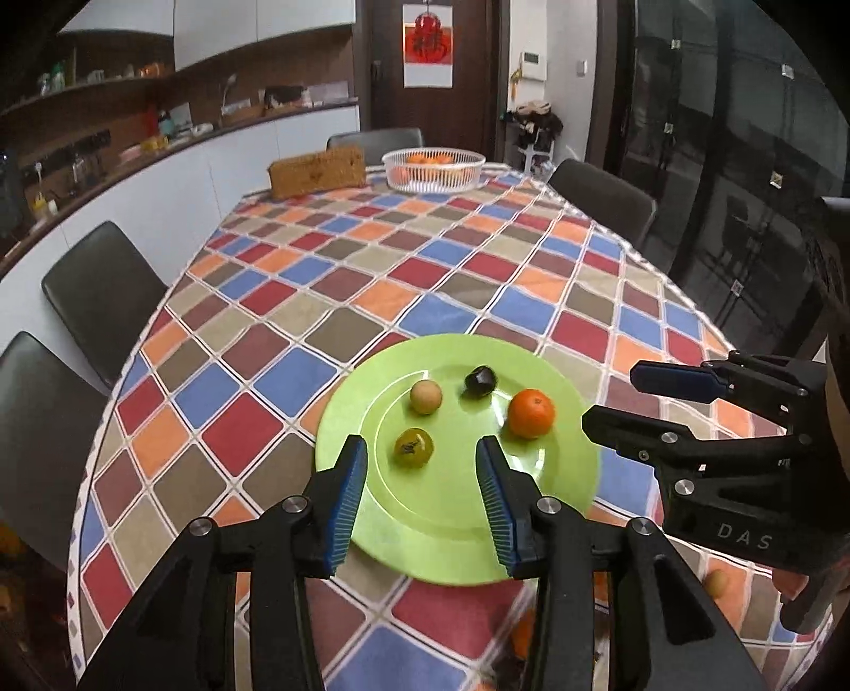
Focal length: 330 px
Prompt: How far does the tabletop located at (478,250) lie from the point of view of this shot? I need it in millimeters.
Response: The range from the camera to the tabletop located at (478,250) is 484 mm.

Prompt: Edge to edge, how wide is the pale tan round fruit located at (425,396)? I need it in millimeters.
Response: From the image, the width of the pale tan round fruit located at (425,396) is estimated at 27 mm.

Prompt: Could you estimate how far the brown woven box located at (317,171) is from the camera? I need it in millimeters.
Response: From where the picture was taken, the brown woven box located at (317,171) is about 703 mm away.

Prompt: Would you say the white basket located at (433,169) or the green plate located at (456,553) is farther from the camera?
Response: Given the white basket located at (433,169) and the green plate located at (456,553), the farther one from the lens is the white basket.

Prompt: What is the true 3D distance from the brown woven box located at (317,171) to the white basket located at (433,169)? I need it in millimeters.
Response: The straight-line distance between the brown woven box located at (317,171) and the white basket located at (433,169) is 295 mm.

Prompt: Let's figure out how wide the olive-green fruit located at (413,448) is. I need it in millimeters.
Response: Width-wise, the olive-green fruit located at (413,448) comes in at 28 mm.

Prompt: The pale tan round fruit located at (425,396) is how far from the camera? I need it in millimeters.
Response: The pale tan round fruit located at (425,396) has a depth from the camera of 259 mm.

